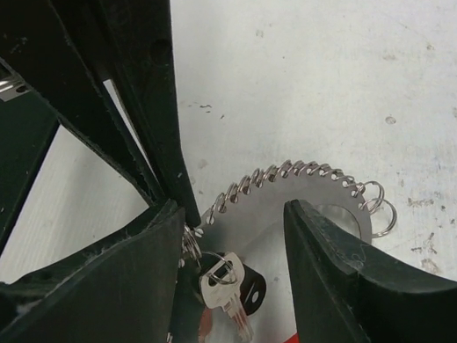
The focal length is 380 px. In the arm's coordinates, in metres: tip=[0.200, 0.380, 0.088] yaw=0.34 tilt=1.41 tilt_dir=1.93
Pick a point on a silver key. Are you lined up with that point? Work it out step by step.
Silver key: pixel (218, 285)
Where the gripper would land if it went straight down: (242, 246)
Gap right in the image ≈ -0.010 m
Gap up in the image ≈ -0.021 m
Image right, in the arm's axes = (cos(yaw), sin(yaw)) = (cos(0.34), sin(0.34)) = (0.943, 0.333)
Image up, in the arm's axes = (-sin(yaw), cos(yaw)) = (-0.333, 0.943)
Move = gap right × image right + gap up × image up = -0.010 × (0.943, 0.333) + (-0.021) × (-0.333, 0.943) = (-0.002, -0.023) m
New position = tip + move = (0.200, 0.380) + (-0.002, -0.023) = (0.198, 0.357) m
Length of the move = √((-0.002)² + (-0.023)²) = 0.023 m
Lined up (within 0.02 m)? 0.023 ≥ 0.02, so no
